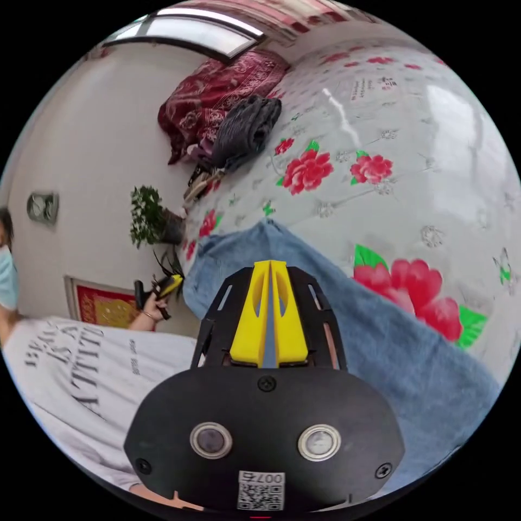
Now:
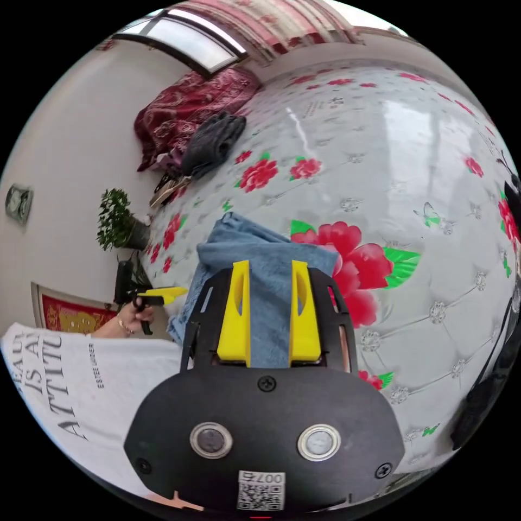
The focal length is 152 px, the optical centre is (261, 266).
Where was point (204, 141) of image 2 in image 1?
[236, 130]
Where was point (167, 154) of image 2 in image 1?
[197, 145]
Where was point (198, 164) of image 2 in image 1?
[231, 156]
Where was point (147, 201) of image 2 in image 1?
[181, 194]
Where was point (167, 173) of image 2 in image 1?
[199, 165]
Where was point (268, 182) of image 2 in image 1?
[321, 182]
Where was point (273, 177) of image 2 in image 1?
[327, 175]
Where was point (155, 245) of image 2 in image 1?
[190, 240]
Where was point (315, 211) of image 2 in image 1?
[388, 238]
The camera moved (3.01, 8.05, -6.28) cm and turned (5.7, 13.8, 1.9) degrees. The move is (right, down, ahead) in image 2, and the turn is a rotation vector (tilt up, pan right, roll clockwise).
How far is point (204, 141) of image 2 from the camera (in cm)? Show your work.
Same point in image 1: (236, 130)
Lens distortion: too large to triangulate
Estimated depth: about 50.9 cm
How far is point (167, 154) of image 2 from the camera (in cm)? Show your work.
Same point in image 1: (197, 145)
Lens distortion: too large to triangulate
Estimated depth: about 83.8 cm
